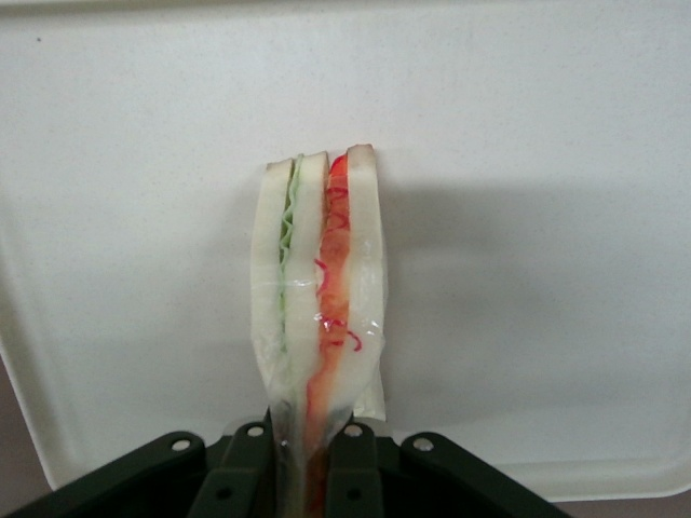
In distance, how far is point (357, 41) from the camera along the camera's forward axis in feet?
0.569

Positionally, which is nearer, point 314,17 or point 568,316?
point 314,17

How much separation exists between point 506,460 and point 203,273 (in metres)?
0.200

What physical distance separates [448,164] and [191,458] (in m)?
0.152

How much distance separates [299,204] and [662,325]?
19.5 cm

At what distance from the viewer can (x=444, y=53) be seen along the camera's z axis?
0.174 metres

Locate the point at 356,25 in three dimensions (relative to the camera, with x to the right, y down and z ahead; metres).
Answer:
(0.003, -0.099, 0.172)

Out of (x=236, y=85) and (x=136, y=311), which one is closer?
(x=236, y=85)

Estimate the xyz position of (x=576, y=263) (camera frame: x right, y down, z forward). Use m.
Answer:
(0.111, 0.000, 0.203)

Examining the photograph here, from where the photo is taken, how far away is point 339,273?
0.483ft

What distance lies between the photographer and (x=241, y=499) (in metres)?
0.085

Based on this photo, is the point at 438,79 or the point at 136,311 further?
the point at 136,311

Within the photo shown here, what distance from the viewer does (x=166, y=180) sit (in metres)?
0.192

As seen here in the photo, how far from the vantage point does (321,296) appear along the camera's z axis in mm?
143

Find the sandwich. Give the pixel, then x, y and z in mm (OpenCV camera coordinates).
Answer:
(322, 291), at (-9, 9, 144)

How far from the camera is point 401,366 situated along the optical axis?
0.728 ft

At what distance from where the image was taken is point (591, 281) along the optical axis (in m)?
0.206

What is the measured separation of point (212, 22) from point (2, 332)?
7.51 inches
